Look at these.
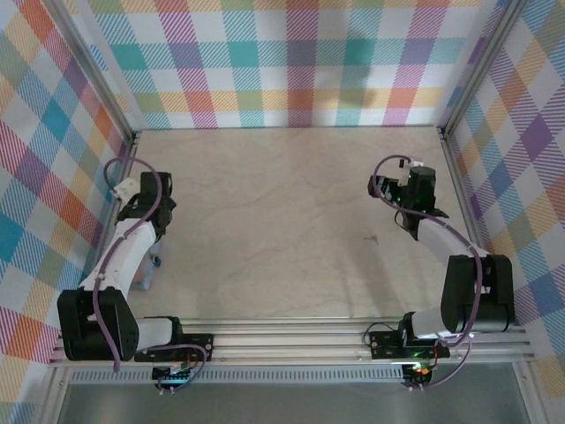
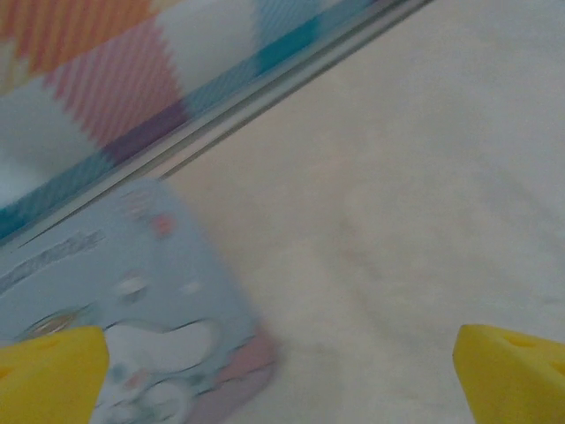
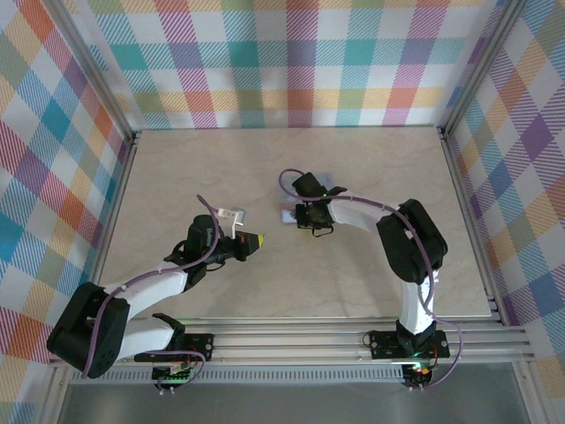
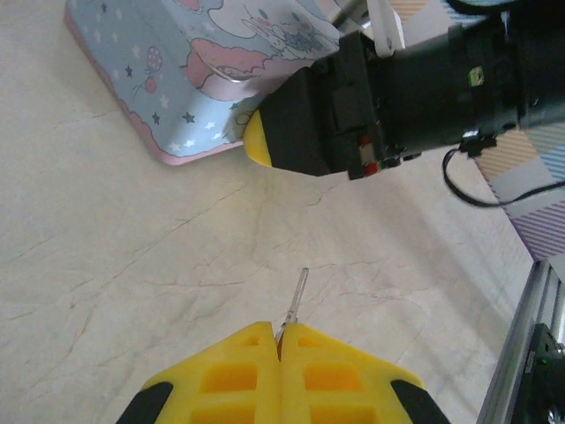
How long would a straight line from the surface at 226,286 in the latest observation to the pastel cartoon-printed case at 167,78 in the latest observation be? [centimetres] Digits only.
11.8

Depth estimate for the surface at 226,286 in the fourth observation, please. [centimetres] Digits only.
20.8

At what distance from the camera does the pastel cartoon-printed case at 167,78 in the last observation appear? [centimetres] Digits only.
17.1

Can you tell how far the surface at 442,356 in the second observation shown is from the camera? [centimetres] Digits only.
23.3

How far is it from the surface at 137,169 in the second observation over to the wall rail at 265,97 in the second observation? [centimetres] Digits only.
13.5

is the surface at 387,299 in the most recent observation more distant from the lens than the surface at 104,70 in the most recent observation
yes

